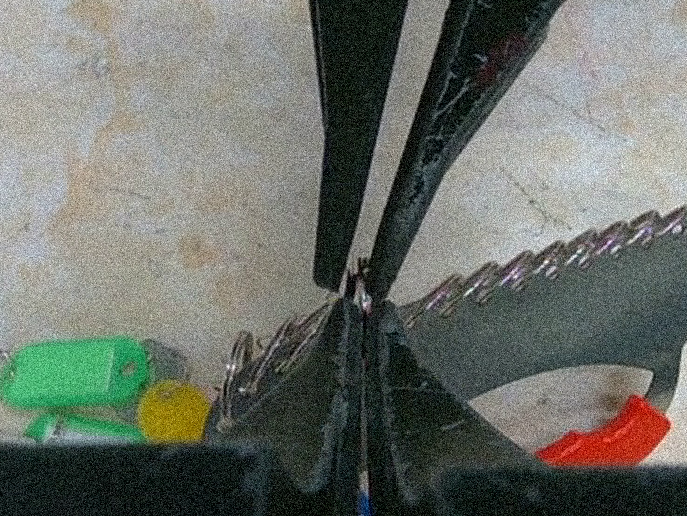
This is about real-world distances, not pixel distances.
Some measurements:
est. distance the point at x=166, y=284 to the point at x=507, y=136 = 13 centimetres
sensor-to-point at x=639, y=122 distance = 26 centimetres
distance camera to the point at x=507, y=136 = 26 centimetres
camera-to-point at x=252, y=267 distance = 25 centimetres
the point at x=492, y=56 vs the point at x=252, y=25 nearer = the point at x=492, y=56
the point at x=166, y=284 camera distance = 25 centimetres
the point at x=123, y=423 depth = 23 centimetres
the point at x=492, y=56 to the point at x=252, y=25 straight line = 18 centimetres
